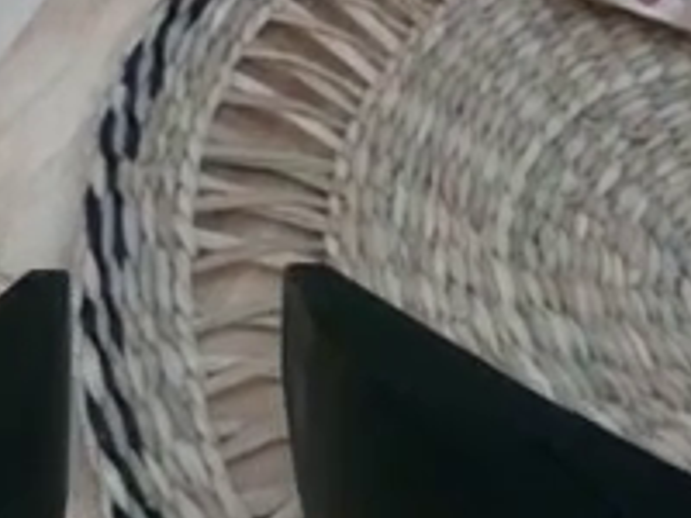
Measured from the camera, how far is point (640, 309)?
11.91 inches

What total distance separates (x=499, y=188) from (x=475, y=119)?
21 millimetres

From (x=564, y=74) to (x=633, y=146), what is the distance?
27 mm

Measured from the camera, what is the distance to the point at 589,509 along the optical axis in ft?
0.22

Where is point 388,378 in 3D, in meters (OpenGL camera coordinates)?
(0.003, -0.008, -0.084)

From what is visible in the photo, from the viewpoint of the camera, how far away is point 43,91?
0.29m

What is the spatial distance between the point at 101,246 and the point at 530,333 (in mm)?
105

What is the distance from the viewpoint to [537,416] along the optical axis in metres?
0.08

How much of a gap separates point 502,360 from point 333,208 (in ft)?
0.18

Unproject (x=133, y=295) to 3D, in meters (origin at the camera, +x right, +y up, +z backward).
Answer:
(-0.050, -0.009, -0.265)

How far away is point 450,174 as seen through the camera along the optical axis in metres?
0.31

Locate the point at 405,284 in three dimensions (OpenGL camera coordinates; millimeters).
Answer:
(13, -6, -287)

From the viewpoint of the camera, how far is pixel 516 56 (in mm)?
331

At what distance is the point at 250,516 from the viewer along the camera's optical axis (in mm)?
250

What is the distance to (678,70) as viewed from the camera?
1.129 feet

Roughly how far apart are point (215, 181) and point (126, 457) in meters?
0.07

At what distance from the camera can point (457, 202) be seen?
30.3 cm
